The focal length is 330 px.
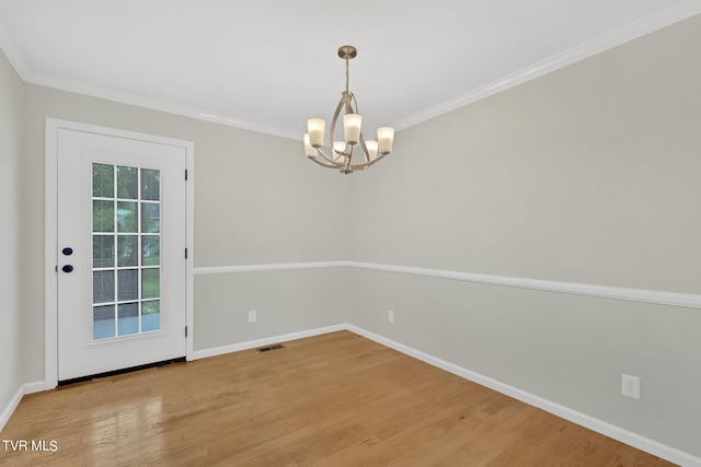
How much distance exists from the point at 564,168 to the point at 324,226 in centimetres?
267

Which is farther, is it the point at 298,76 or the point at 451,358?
the point at 451,358

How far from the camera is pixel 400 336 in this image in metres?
3.59

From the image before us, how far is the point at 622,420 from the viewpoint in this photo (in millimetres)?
2016

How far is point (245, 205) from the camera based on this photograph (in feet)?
11.9

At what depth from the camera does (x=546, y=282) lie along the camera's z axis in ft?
7.81

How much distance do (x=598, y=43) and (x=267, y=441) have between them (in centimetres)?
324

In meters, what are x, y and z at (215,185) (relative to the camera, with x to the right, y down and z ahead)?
(-1.40, -0.50, 3.42)

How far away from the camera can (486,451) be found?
6.39 ft

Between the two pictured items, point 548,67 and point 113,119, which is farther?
point 113,119

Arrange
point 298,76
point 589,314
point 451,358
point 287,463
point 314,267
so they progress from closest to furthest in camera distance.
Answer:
point 287,463 < point 589,314 < point 298,76 < point 451,358 < point 314,267

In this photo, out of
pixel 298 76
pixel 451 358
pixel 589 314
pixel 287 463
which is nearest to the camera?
pixel 287 463

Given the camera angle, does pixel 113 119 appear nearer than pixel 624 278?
No

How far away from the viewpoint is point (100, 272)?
9.37ft

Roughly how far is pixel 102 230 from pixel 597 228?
3.81m

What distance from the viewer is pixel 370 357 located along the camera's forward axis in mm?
3396

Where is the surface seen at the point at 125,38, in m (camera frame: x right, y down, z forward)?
(-1.44, -1.25, 2.12)

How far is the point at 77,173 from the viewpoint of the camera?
9.07 feet

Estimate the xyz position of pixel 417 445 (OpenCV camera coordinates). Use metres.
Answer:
(0.41, 1.28, 1.99)

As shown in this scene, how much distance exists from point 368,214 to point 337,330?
154cm

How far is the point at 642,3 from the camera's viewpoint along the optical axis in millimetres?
1782

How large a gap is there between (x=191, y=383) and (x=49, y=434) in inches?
35.5

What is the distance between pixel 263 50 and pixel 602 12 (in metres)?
2.04
